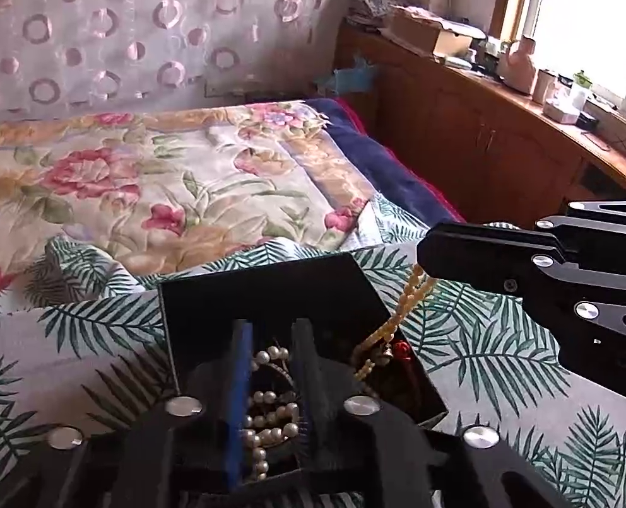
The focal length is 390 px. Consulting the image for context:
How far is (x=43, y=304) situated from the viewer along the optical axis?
526mm

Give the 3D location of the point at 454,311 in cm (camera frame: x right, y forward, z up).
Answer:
(12.3, 31.8, -5.0)

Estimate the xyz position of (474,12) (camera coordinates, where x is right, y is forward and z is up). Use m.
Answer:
(0.872, 1.592, 1.218)

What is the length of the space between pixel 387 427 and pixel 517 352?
278 mm

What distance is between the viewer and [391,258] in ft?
1.169

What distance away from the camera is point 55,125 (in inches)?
39.04

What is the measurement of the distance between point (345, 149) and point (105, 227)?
75.1 cm

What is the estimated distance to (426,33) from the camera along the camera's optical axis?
4.812ft

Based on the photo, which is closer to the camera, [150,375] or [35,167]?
[150,375]

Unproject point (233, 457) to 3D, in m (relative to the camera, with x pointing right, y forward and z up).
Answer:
(-0.015, 0.071, -0.042)

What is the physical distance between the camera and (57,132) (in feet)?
3.198

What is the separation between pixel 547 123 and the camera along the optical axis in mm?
1106

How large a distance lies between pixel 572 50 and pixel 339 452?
199.9 cm

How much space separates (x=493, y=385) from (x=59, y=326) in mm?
327

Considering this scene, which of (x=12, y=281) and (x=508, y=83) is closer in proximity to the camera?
(x=12, y=281)

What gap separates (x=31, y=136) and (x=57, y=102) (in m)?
0.772

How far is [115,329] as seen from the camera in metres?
0.246

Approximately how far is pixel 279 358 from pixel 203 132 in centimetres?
104.0

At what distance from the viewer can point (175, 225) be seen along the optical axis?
761mm

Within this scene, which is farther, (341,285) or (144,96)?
(144,96)

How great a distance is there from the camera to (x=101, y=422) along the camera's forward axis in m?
0.195

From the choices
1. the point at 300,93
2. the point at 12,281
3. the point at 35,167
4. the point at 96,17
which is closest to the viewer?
the point at 12,281

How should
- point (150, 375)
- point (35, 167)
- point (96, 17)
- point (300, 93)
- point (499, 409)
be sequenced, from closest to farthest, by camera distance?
point (150, 375)
point (499, 409)
point (35, 167)
point (96, 17)
point (300, 93)
